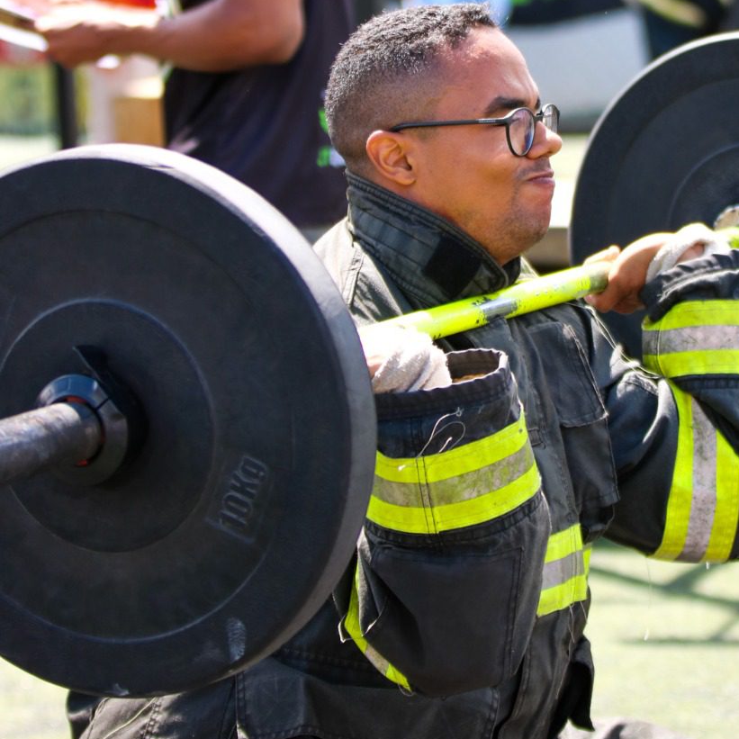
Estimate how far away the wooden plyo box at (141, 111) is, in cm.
624.6
